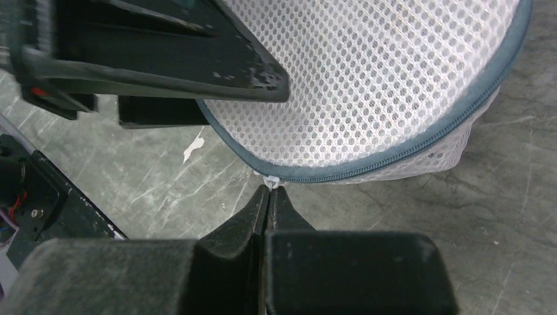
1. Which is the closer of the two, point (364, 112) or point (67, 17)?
Point (67, 17).
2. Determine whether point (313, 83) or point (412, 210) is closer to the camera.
Point (313, 83).
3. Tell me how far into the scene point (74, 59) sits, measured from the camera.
About 82 mm.
